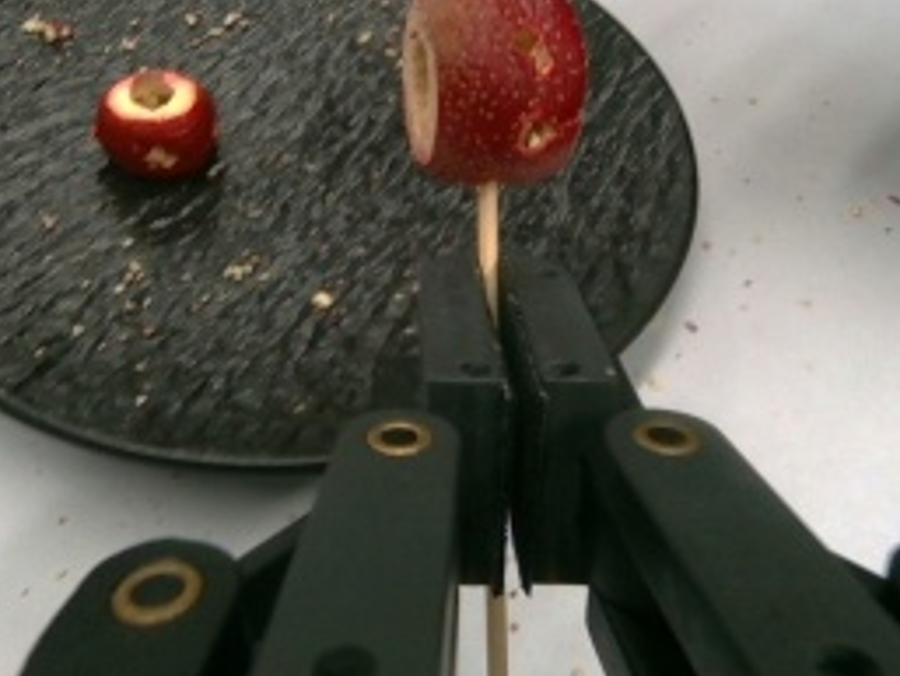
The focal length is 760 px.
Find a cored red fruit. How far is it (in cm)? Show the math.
Position in the image: (495, 36)
Edge pixels: (404, 71), (586, 71)
Size in pixels = 586 - 404 = 182 px
Real size ~ 2.1 cm
Distance from the camera = focal length * real size / size in pixels = 760 * 2.1 / 182 = 8.8 cm
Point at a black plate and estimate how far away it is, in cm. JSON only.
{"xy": [96, 292], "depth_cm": 16.7}
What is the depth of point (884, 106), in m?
0.26
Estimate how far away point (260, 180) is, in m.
0.20
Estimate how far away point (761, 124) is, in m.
0.25
